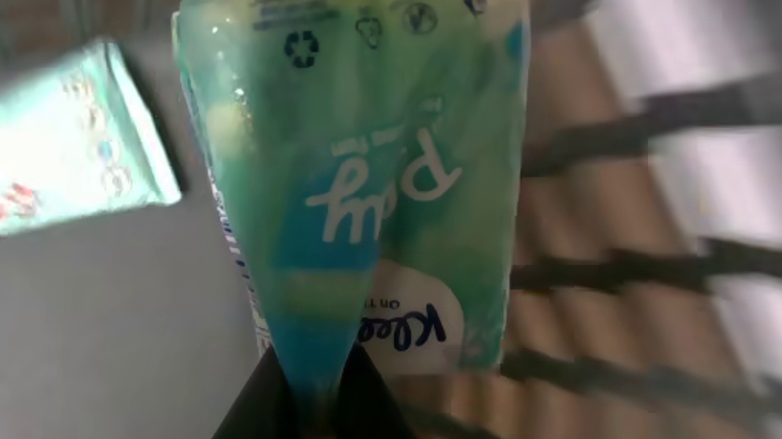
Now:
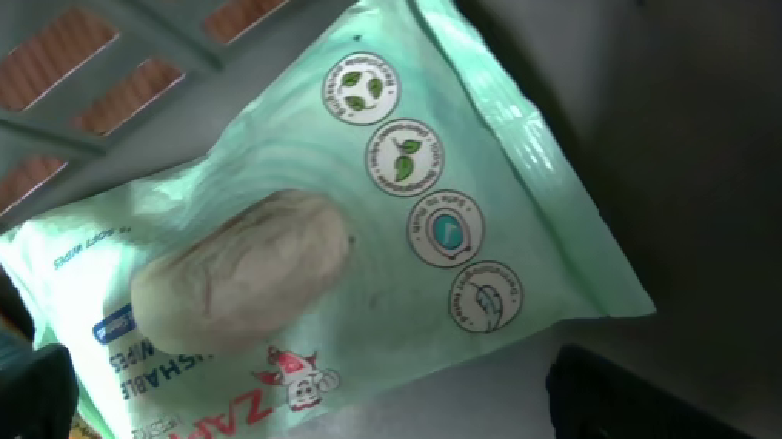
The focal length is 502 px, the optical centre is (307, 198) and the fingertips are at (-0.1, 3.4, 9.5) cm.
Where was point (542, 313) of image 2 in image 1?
[138, 194]
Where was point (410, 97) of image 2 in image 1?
[99, 95]
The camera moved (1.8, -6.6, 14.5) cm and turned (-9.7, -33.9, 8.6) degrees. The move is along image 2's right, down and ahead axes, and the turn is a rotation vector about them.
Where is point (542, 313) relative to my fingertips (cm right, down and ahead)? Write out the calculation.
Match in image 1: (138, 194)
Lens distortion: small
Without the rotation = (138, 194) rotated by (9.7, 33.9, -8.6) degrees = (438, 109)
Shift in y = 109 − 313 = -204 px
Pixels from centre = 109 − 198 = -89 px
Depth = (focal length × move down − pixels from centre × move ahead) / shift = (502 × (-6.6) − (-89) × 14.5) / (-204) = (-3313.2 − (-1290.5)) / (-204) = -2022.7 / (-204) = 9.9 cm
Right of the camera = (x − centre x) × depth / focal length = (542 − 307) × 9.9 / 502 = 4.6 cm
Down from the camera = (y − centre y) × depth / focal length = (313 − 198) × 9.9 / 502 = 2.3 cm
From the fingertips = (right, down, depth) − fingertips = (4.6, 2.3, 9.9) − (-0.1, 3.4, 9.5) = (4.7, -1.1, 0.4) cm
Between the fingers? maybe
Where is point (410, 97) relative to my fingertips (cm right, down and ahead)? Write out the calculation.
Match in image 1: (99, 95)
Lens distortion: small
Without the rotation = (99, 95) rotated by (9.7, 33.9, -8.6) degrees = (386, 21)
Shift in y = 21 − 97 = -76 px
Pixels from centre = 21 − 198 = -177 px
Depth = (focal length × move down − pixels from centre × move ahead) / shift = (502 × (-6.6) − (-177) × 14.5) / (-76) = (-3313.2 − (-2566.5)) / (-76) = -746.7 / (-76) = 9.8 cm
Right of the camera = (x − centre x) × depth / focal length = (410 − 307) × 9.8 / 502 = 2.0 cm
Down from the camera = (y − centre y) × depth / focal length = (97 − 198) × 9.8 / 502 = -2.0 cm
From the fingertips = (right, down, depth) − fingertips = (2.0, -2.0, 9.8) − (-0.1, 3.4, 9.5) = (2.1, -5.4, 0.3) cm
Between the fingers? no
